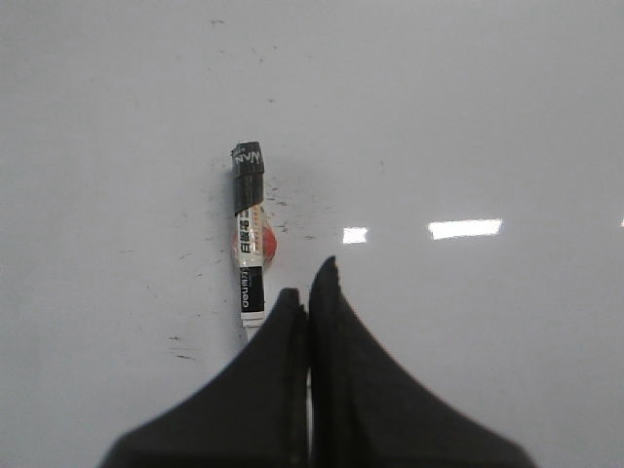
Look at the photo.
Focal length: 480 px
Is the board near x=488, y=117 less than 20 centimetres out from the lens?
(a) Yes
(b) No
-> (b) No
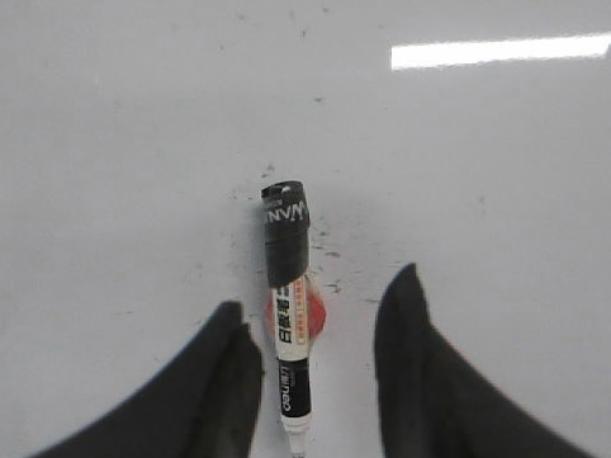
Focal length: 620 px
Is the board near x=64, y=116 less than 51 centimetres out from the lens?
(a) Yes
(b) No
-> (a) Yes
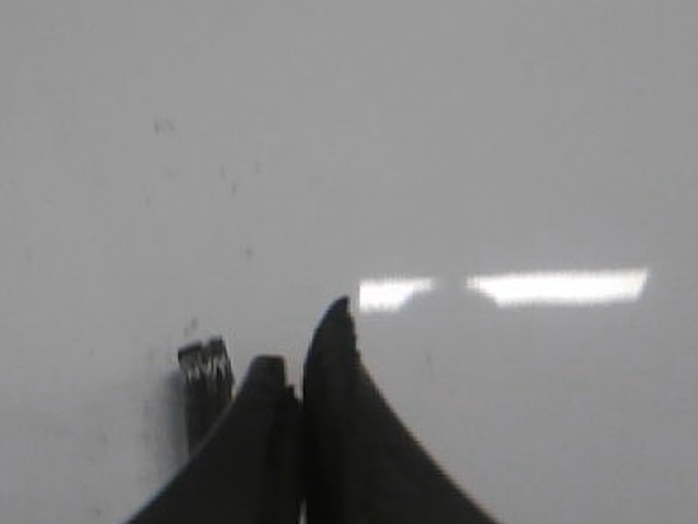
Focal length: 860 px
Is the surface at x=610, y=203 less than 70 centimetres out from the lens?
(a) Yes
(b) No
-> (a) Yes
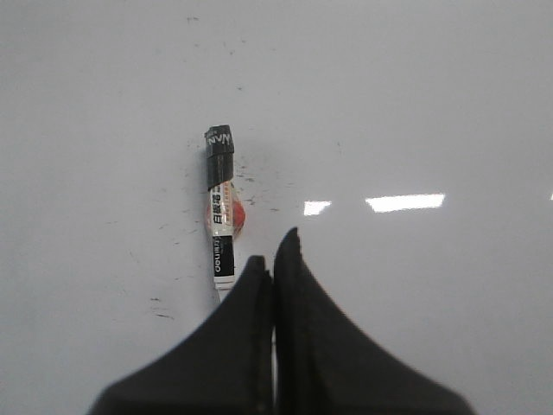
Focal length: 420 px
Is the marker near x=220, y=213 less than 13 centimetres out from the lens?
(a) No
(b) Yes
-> (a) No
